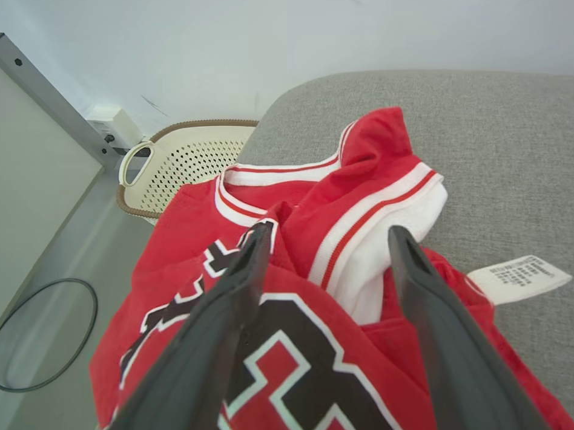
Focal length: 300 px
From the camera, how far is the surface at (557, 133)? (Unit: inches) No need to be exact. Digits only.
7

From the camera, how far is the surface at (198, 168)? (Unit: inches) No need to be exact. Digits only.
27

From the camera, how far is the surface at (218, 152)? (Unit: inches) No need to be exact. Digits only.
25

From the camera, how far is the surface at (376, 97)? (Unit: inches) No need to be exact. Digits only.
10

